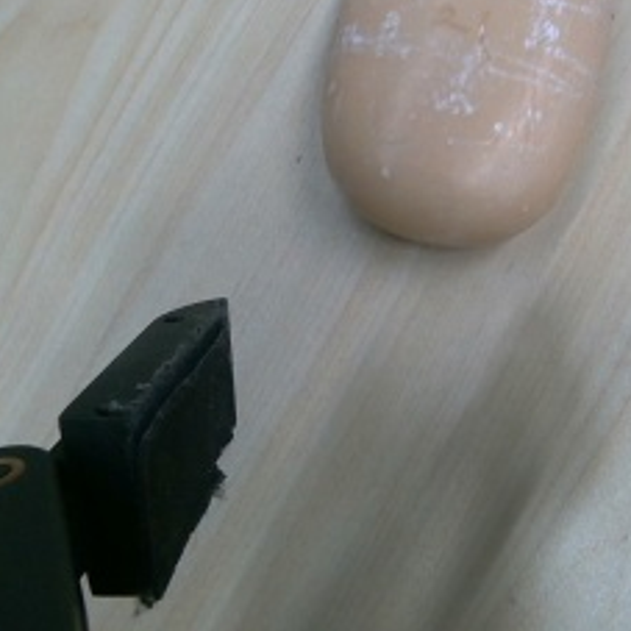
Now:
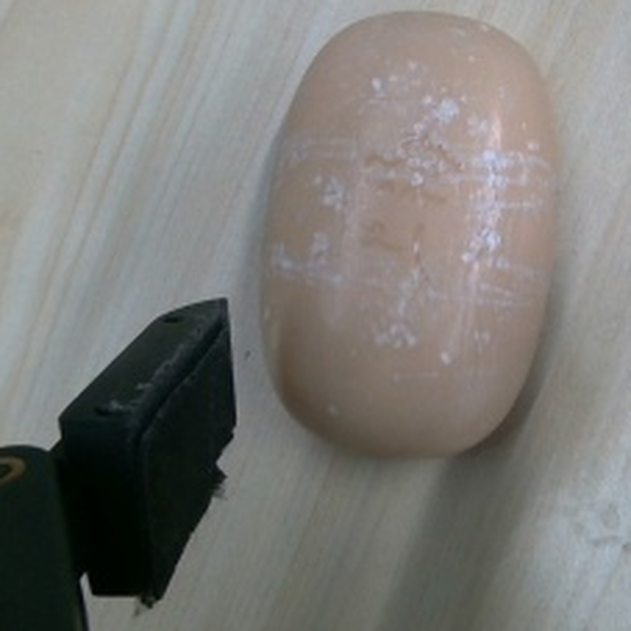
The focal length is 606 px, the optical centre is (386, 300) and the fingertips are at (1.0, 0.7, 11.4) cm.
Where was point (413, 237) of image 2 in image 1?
[480, 20]
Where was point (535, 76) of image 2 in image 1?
out of view
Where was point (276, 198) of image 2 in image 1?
out of view
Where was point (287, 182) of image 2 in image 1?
out of view
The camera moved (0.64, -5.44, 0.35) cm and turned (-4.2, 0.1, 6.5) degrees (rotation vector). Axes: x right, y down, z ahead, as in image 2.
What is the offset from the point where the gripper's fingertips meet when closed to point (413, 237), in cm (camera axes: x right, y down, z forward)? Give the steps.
In image 1: (480, 20)
Lens distortion: small
Corrected for the turn = (480, 20) rotated by (4.2, -0.1, -6.5) degrees = (446, -45)
Disparity in y = -45 - 237 = -282 px
Pixels from centre = -45 - 300 = -345 px
Depth = (focal length * move down - pixels from centre * move ahead) / disparity = (606 * (-5.44) - (-345) * 0.35) / (-282) = (-3296.64 - (-120.75)) / (-282) = -3175.89 / (-282) = 11.3 cm
Right of the camera = (x - centre x) * depth / focal length = (413 - 386) * 11.3 / 606 = 0.5 cm
Down from the camera = (y - centre y) * depth / focal length = (237 - 300) * 11.3 / 606 = -1.2 cm
From the fingertips = (right, down, depth) - fingertips = (0.5, -1.2, 11.3) - (1.0, 0.7, 11.4) = (-0.5, -1.9, -0.1) cm
Is that point where the fingertips would close? no
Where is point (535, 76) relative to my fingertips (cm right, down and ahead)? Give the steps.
In image 1: out of view, so can't triangulate
Depth: about 12.3 cm
Right of the camera = (x - centre x) * depth / focal length = (535 - 386) * 12.3 / 606 = 3.0 cm
Down from the camera = (y - centre y) * depth / focal length = (76 - 300) * 12.3 / 606 = -4.5 cm
From the fingertips = (right, down, depth) - fingertips = (3.0, -4.5, 12.3) - (1.0, 0.7, 11.4) = (2.0, -5.2, 0.9) cm
Is that point where the fingertips would close? no
